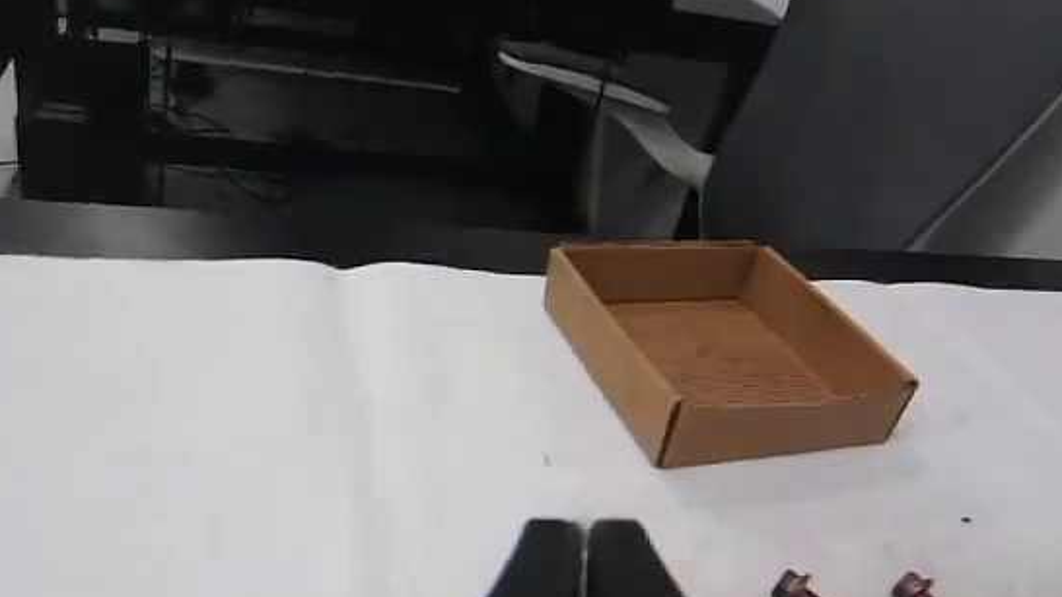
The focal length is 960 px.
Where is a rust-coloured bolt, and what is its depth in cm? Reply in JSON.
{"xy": [794, 596], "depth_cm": 38.3}
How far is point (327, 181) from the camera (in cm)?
223.1
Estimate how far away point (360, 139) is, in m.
2.51
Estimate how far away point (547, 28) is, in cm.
133.9
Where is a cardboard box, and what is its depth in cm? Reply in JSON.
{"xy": [712, 345], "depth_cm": 56.4}
